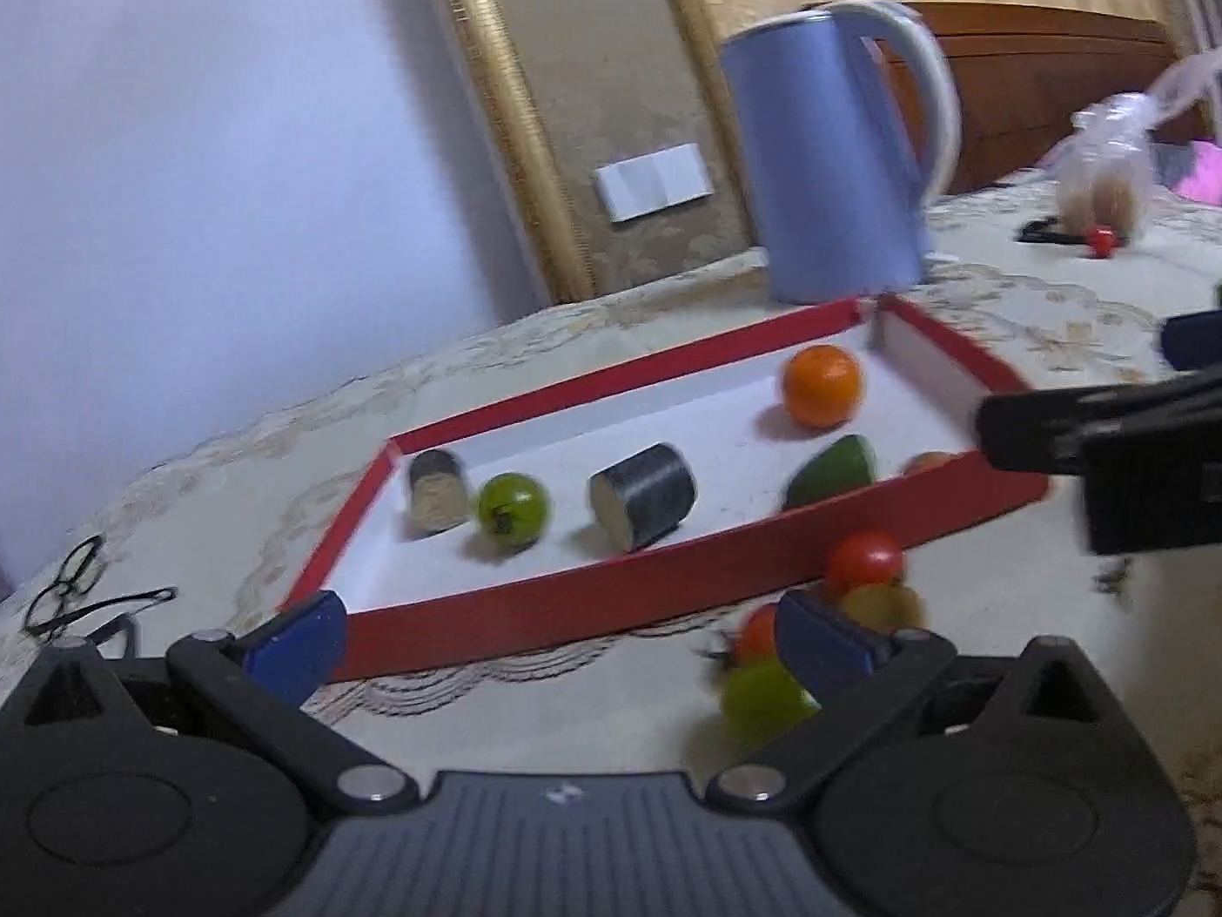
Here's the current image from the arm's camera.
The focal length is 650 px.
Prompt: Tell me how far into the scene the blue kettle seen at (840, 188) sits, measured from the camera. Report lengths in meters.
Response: around 0.429 m

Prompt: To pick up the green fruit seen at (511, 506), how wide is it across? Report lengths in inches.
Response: around 1.3 in

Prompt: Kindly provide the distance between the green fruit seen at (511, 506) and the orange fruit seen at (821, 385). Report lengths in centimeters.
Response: around 15.4 cm

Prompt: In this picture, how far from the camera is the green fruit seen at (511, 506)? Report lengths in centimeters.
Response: around 28.0 cm

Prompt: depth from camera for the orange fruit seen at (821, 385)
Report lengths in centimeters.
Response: around 28.9 cm

